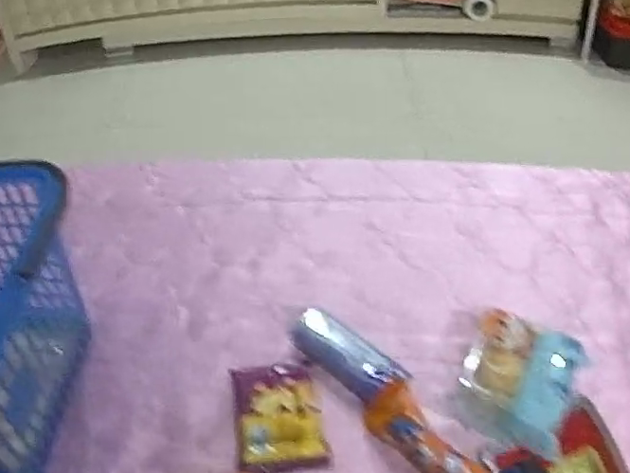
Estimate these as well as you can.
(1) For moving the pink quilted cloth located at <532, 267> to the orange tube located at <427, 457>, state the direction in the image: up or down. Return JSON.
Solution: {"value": "down"}
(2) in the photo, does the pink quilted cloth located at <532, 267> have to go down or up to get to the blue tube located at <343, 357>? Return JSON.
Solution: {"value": "down"}
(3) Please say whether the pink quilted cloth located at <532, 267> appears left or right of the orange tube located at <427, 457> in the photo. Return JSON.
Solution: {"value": "right"}
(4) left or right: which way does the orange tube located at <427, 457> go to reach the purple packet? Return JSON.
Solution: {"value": "left"}
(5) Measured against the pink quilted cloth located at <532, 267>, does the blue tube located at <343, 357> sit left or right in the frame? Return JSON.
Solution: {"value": "left"}
